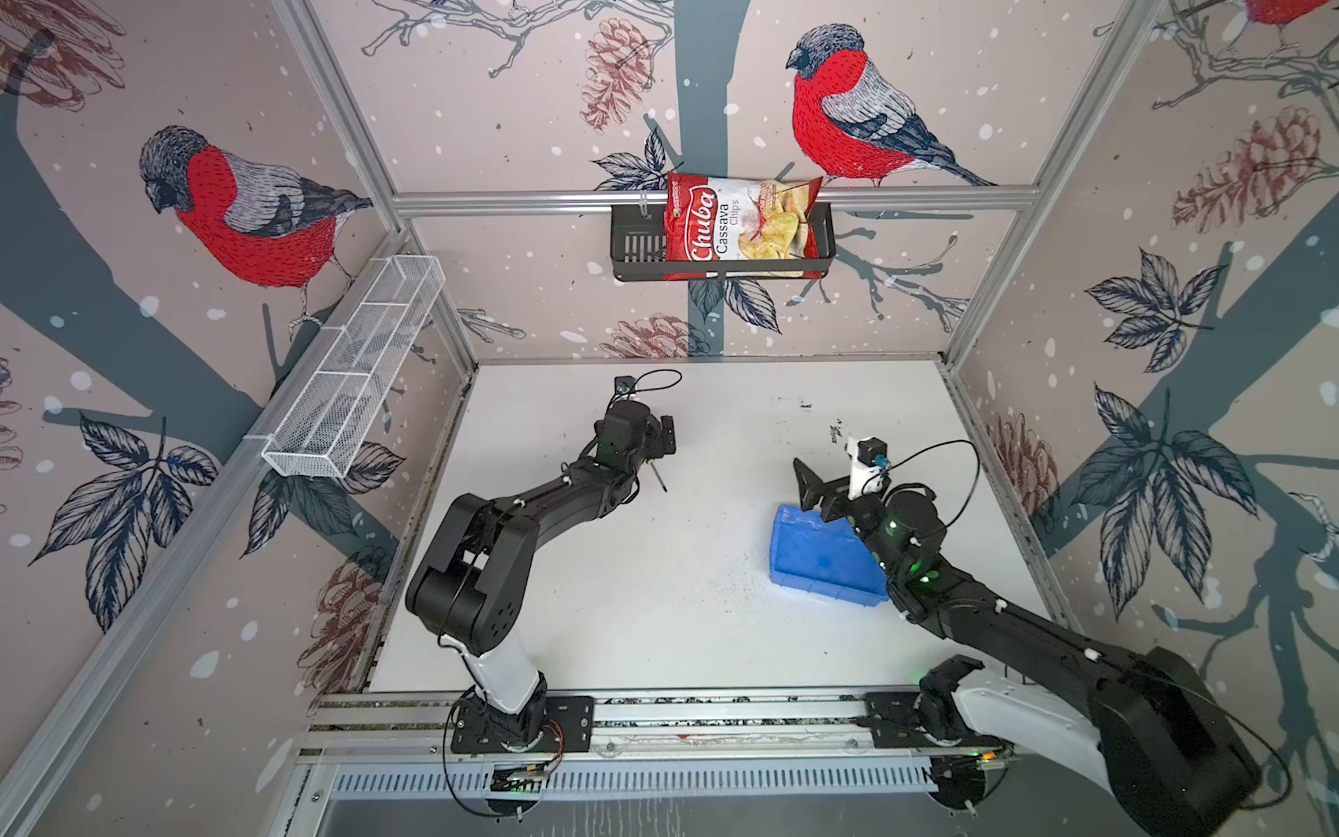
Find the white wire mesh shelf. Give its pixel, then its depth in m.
(319, 432), 0.709 m
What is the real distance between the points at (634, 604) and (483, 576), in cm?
44.3
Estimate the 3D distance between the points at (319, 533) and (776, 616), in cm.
73.9
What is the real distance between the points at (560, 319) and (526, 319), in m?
0.078
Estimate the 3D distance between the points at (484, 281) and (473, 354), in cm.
21.6
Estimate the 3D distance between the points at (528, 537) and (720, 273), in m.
0.607
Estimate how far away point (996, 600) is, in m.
0.573
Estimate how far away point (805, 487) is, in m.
0.749
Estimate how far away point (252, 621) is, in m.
0.663
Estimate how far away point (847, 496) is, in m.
0.721
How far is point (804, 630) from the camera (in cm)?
83.8
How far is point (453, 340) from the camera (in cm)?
119.1
